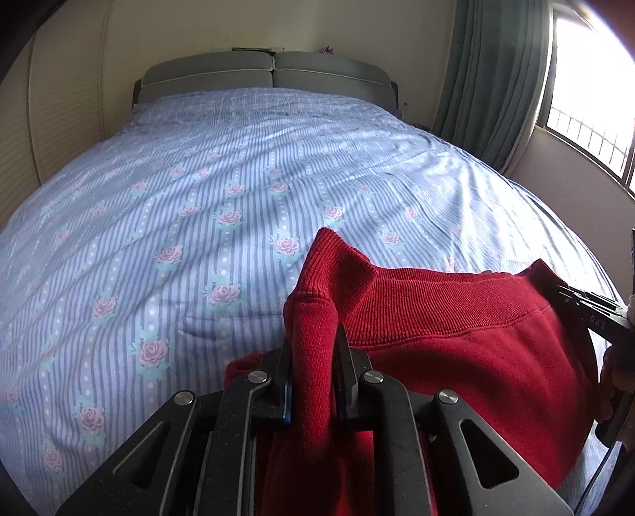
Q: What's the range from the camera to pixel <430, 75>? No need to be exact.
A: 1495 mm
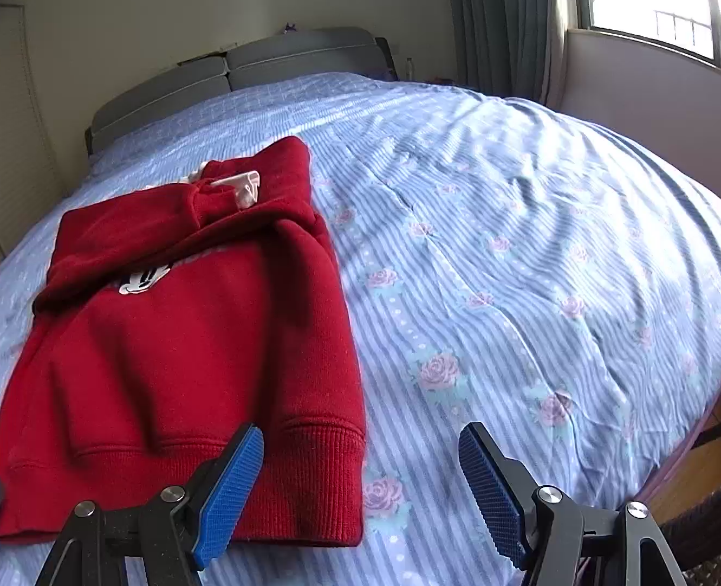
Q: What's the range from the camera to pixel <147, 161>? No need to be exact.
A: 677 mm
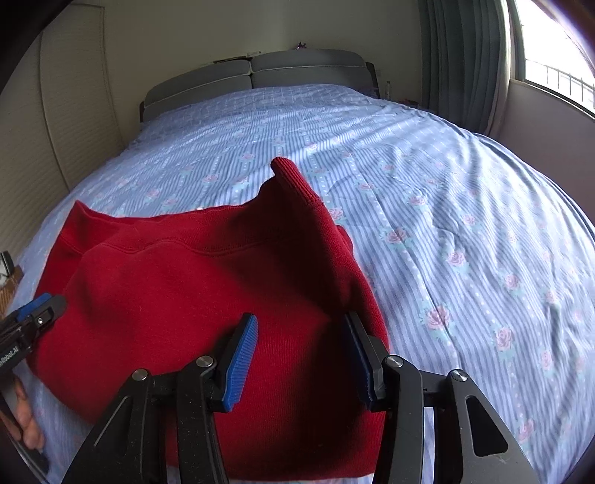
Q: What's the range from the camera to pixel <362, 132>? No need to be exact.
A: 423 mm
